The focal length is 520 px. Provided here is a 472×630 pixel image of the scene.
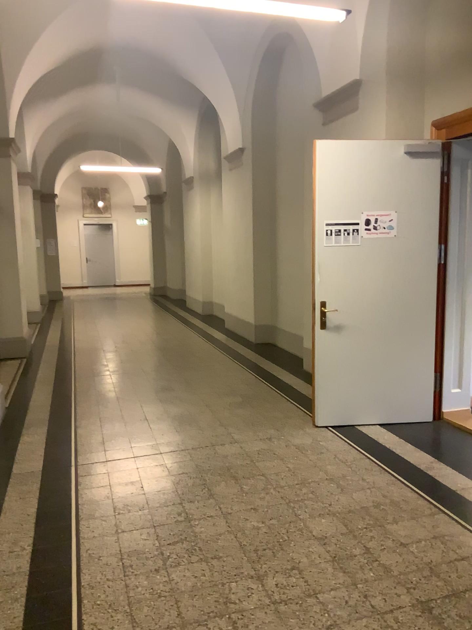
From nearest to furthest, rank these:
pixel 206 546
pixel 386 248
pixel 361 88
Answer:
1. pixel 206 546
2. pixel 386 248
3. pixel 361 88

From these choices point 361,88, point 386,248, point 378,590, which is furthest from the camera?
point 361,88

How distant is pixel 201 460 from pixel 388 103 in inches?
134

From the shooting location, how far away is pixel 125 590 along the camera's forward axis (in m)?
2.38

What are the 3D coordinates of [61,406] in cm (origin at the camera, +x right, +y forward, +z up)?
(-165, 497, -93)

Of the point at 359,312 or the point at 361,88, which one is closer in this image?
the point at 359,312

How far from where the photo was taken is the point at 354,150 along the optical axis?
417 centimetres

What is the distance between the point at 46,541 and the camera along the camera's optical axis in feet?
9.07

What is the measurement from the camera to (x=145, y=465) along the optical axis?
3.69m

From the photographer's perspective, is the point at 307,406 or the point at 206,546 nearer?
the point at 206,546

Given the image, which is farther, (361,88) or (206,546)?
(361,88)

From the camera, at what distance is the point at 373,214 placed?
167 inches

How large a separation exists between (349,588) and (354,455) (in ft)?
4.87

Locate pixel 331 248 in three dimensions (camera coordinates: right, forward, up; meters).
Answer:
(0.79, 4.25, 0.48)

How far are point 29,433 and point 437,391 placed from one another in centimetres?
346

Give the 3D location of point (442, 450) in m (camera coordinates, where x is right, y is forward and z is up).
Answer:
(1.52, 3.83, -1.04)

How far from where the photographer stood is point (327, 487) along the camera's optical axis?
3312 mm

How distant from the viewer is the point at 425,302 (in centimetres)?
439

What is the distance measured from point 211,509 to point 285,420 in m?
1.63

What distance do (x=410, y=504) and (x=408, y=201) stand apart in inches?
93.6

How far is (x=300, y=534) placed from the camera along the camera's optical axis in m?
2.80

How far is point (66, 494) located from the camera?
3.27m

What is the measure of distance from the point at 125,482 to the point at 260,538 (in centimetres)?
109
